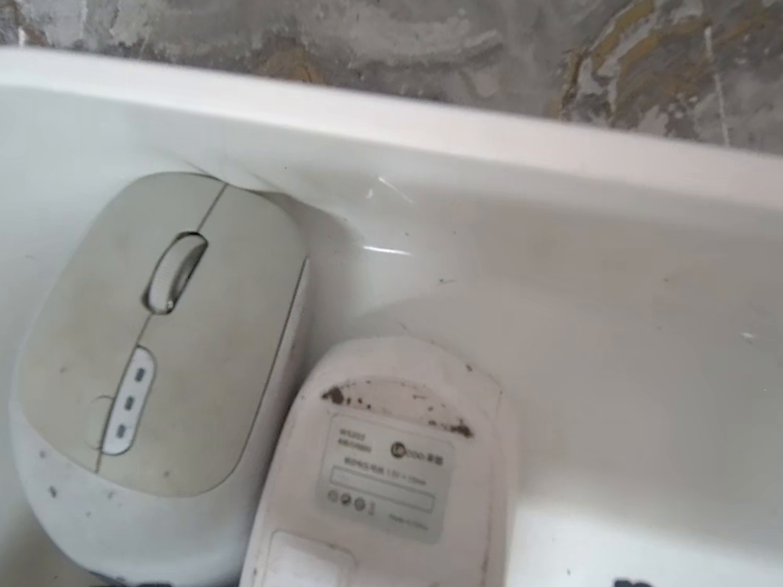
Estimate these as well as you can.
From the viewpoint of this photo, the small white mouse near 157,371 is 11 centimetres away.
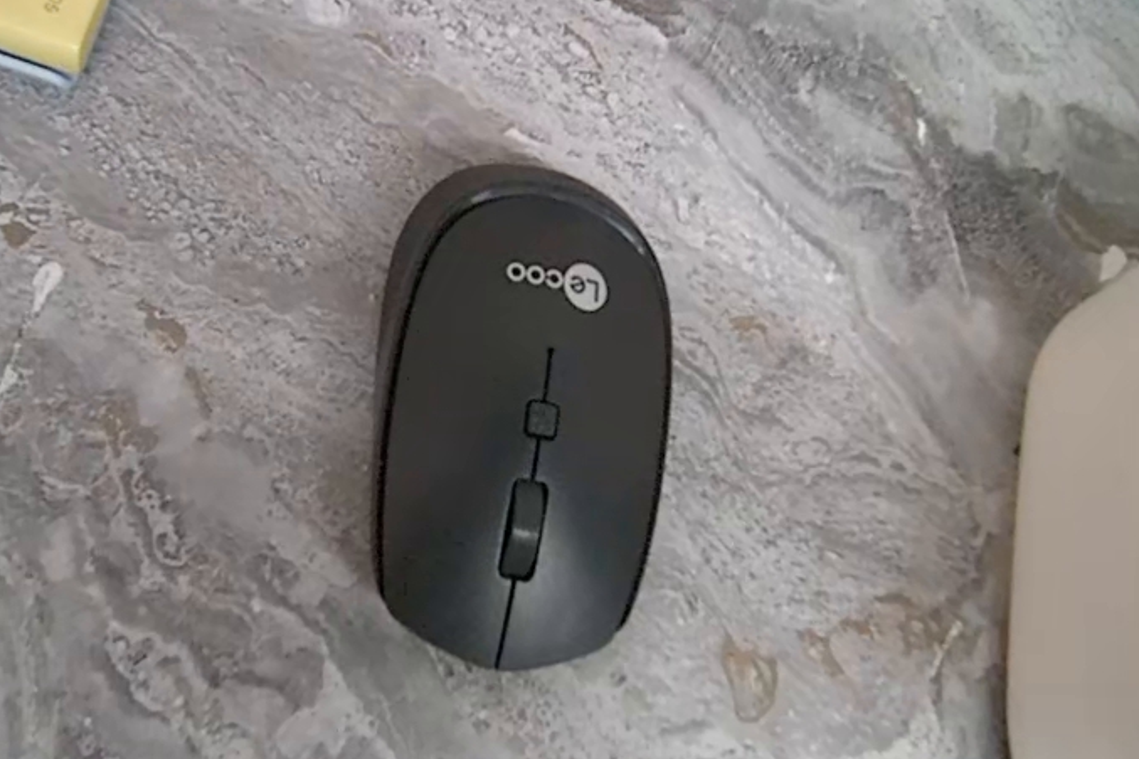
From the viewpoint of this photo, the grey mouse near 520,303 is 22 centimetres away.
